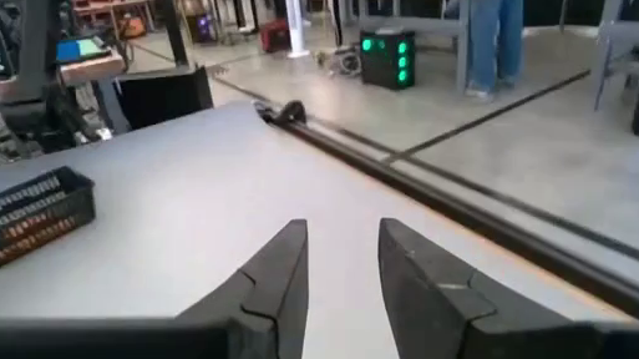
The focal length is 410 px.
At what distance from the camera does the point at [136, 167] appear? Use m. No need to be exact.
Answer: 0.68m.
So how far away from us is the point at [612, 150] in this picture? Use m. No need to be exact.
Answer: 2.28m.
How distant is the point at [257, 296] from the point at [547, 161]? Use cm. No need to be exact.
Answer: 250cm.
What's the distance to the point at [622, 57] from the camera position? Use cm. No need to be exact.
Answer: 280cm.
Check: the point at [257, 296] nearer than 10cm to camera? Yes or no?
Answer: Yes.
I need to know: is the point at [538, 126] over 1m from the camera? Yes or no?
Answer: Yes.
